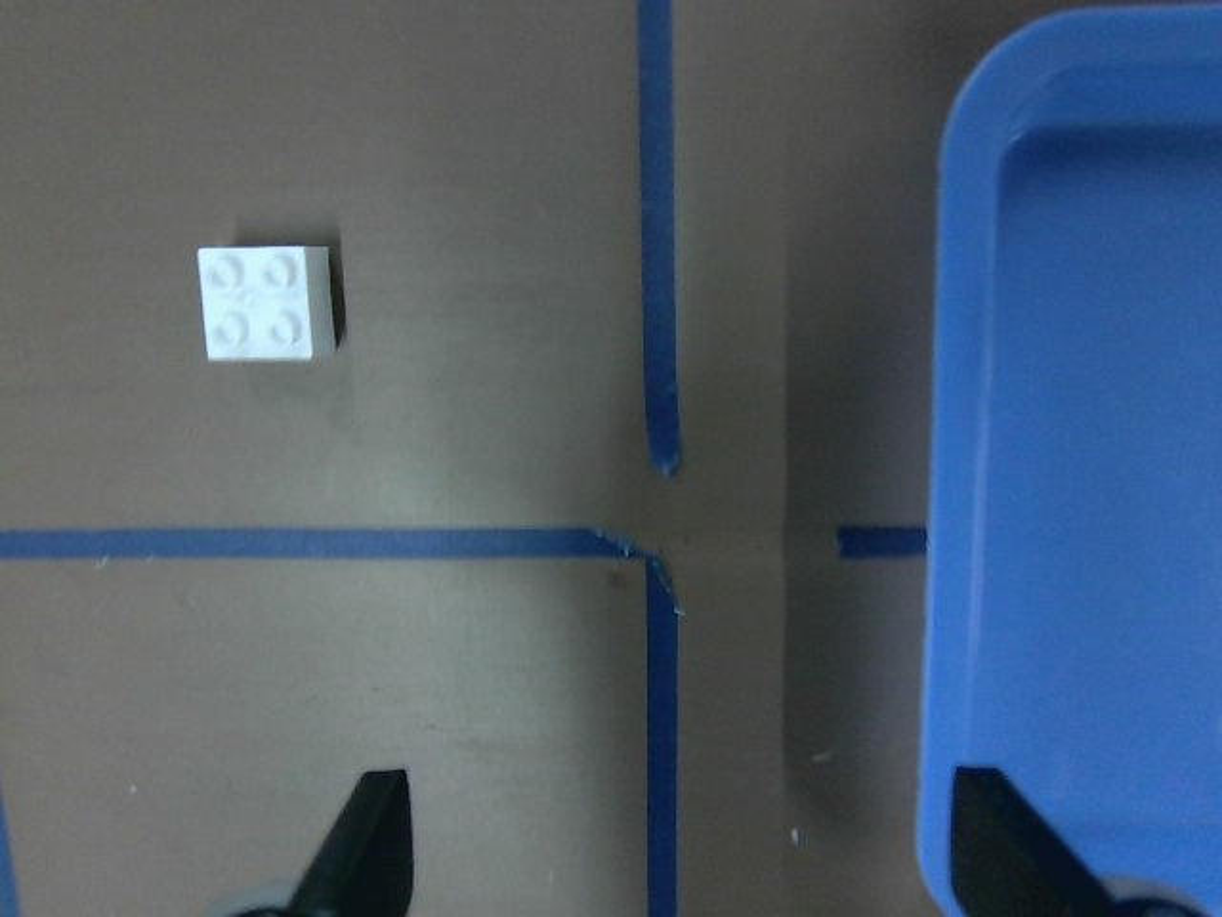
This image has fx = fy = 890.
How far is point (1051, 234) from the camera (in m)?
0.257
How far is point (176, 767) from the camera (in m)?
0.308
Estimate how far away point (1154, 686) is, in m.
0.283
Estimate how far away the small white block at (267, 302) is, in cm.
25.2
